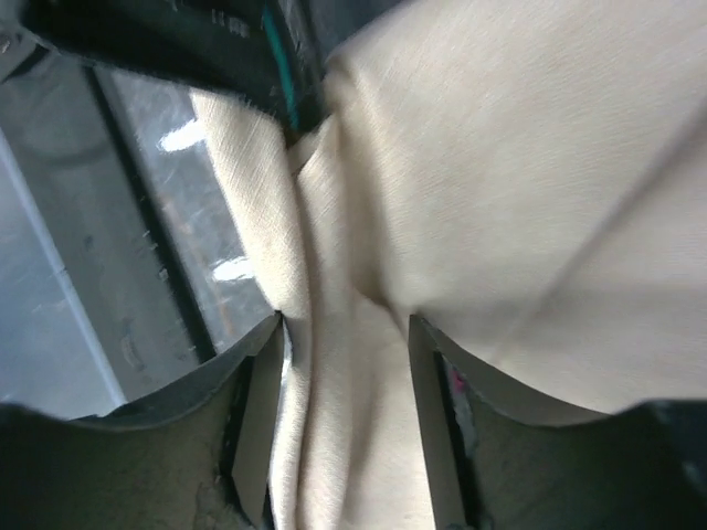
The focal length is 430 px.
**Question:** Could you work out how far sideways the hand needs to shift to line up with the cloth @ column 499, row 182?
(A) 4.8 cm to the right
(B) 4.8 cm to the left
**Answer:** (A)

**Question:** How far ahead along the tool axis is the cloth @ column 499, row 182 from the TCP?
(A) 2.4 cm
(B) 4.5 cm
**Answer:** (A)

